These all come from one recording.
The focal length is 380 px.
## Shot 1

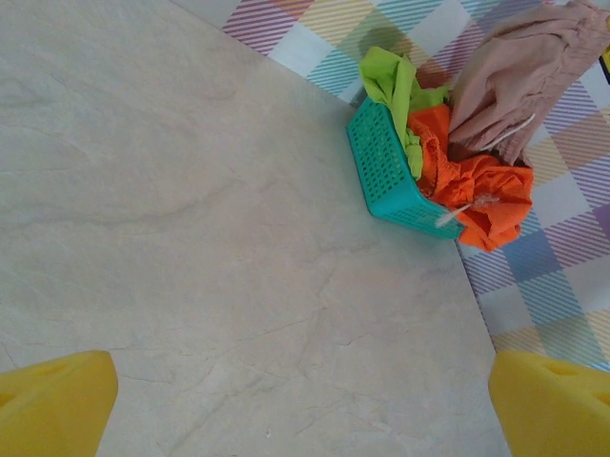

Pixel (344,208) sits 58.2 centimetres from the camera.
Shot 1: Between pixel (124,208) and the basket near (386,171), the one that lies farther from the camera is the basket near (386,171).
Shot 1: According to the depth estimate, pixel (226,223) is 40.6 centimetres from the camera.
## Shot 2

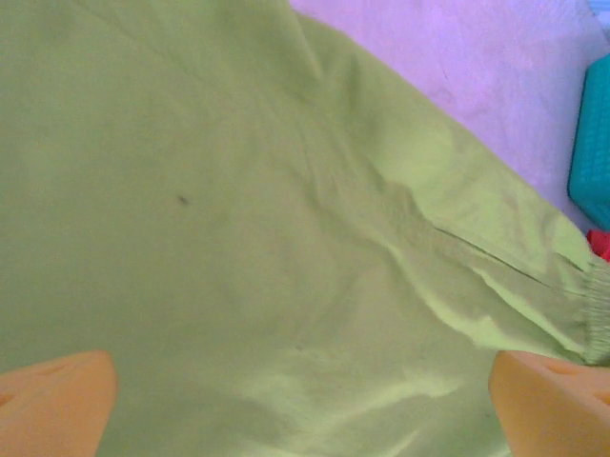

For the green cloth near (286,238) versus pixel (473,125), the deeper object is pixel (473,125).
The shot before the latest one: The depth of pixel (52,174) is 30.2 centimetres.
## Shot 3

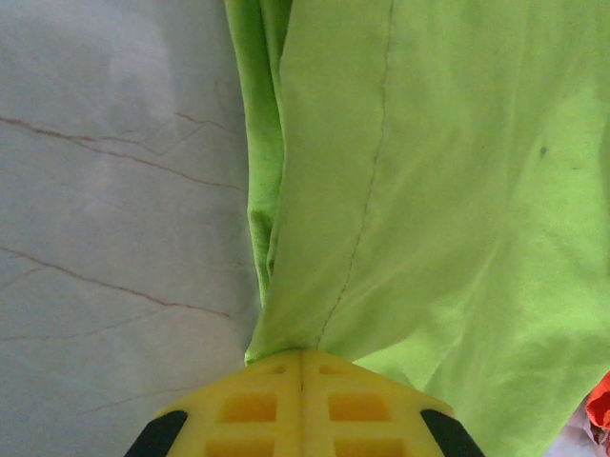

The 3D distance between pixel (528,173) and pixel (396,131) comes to 6.7 centimetres.
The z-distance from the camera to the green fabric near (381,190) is 8.7 centimetres.
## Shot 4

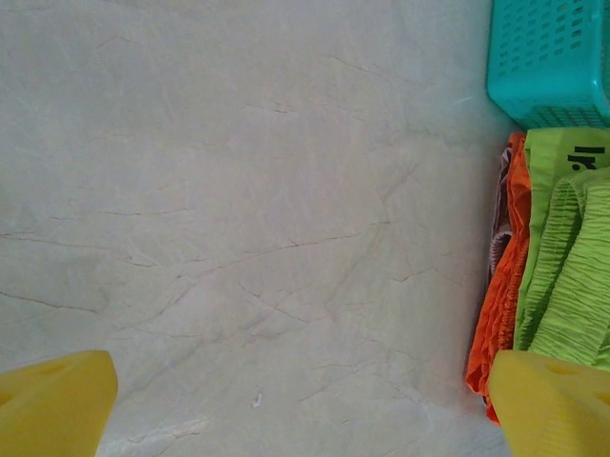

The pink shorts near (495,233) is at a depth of 41.7 centimetres.
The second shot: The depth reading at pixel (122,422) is 17.4 centimetres.
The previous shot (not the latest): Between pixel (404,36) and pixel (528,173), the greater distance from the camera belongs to pixel (528,173).
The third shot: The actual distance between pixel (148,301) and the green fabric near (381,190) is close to 5.5 centimetres.
